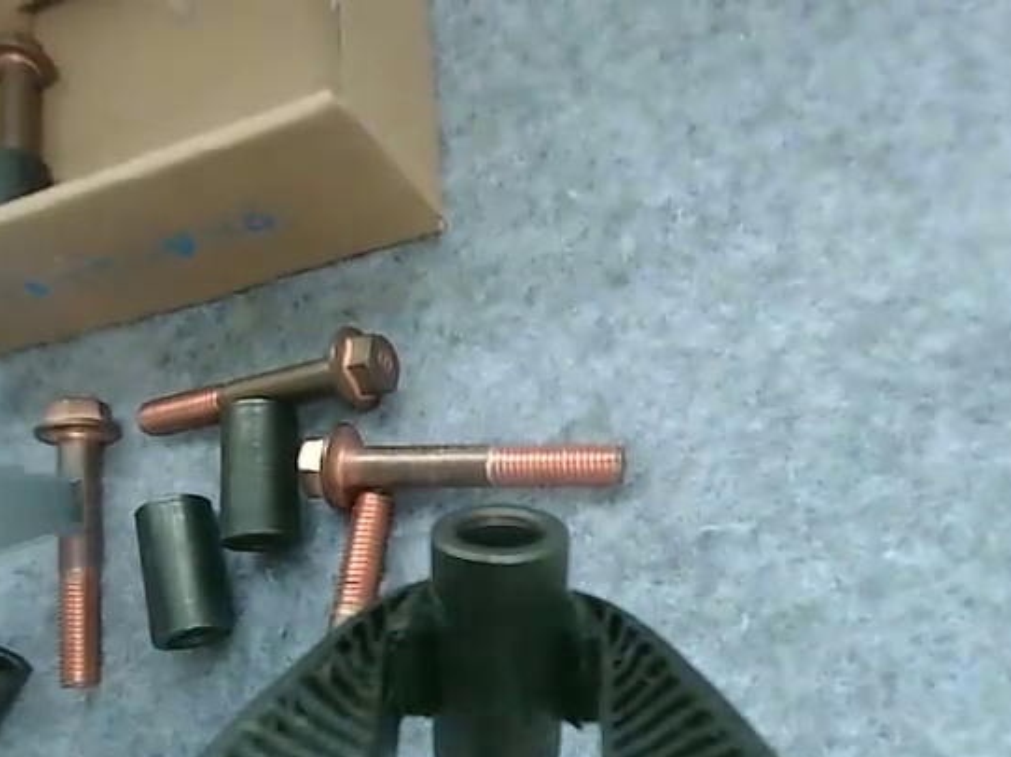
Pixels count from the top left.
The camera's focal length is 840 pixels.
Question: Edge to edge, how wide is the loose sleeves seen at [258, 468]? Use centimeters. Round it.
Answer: My estimate is 2 centimeters.

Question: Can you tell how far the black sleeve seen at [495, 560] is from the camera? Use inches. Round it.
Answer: It's roughly 4 inches from the lens.

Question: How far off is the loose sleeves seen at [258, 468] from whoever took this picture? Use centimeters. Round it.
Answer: I'd estimate 20 centimeters.

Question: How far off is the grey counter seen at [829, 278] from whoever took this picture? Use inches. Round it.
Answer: That's 7 inches.

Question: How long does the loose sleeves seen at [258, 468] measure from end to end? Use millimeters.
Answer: close to 37 millimeters

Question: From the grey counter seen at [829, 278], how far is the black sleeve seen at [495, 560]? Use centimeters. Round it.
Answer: That's roughly 12 centimeters.

